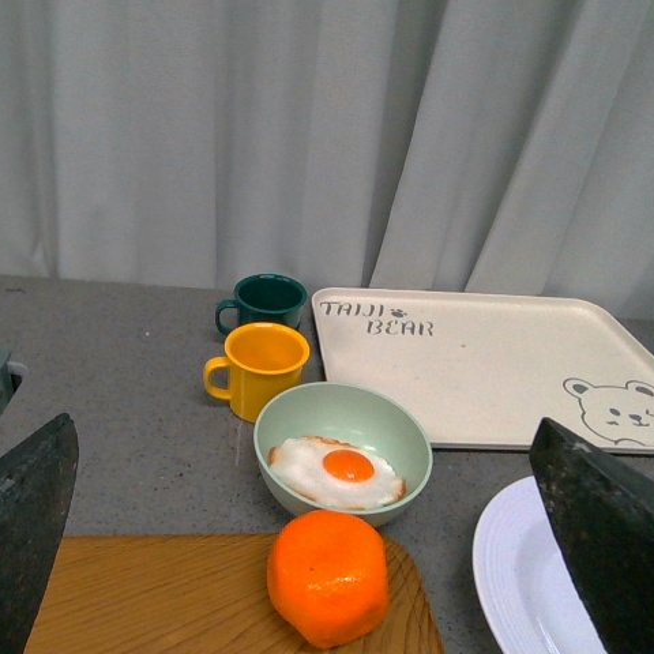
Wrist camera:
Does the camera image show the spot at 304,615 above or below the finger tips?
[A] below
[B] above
A

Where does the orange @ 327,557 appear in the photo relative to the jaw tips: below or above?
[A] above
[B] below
B

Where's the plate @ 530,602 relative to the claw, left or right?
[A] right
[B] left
A

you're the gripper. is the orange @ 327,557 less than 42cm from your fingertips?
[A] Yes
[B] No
A

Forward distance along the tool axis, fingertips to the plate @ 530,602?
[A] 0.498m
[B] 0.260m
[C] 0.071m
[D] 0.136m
D

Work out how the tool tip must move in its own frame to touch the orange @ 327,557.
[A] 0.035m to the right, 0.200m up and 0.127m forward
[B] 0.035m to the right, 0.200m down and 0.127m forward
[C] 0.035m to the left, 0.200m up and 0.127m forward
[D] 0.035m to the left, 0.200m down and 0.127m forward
B

